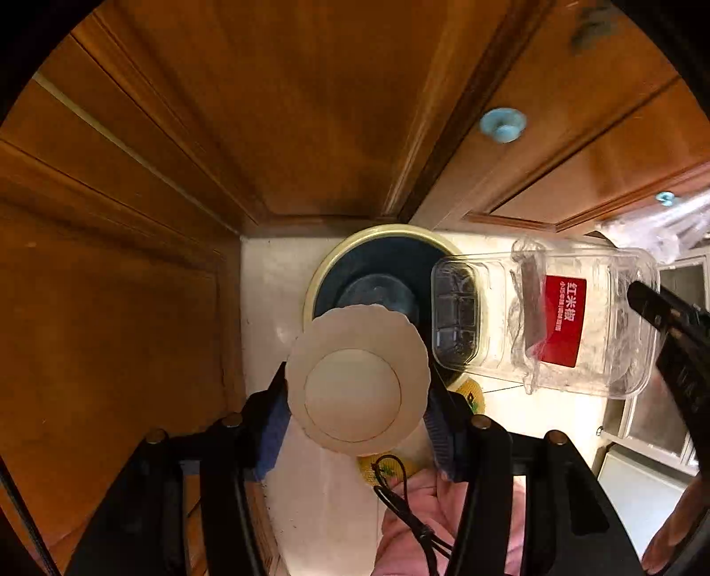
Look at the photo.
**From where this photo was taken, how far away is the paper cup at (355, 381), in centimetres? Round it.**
9cm

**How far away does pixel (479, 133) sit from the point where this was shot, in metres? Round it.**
0.17m

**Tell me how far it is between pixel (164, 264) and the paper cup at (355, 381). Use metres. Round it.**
0.30m

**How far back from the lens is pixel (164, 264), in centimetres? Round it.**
27cm

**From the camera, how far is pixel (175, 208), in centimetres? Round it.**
27cm

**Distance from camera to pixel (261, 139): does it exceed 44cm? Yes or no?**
No

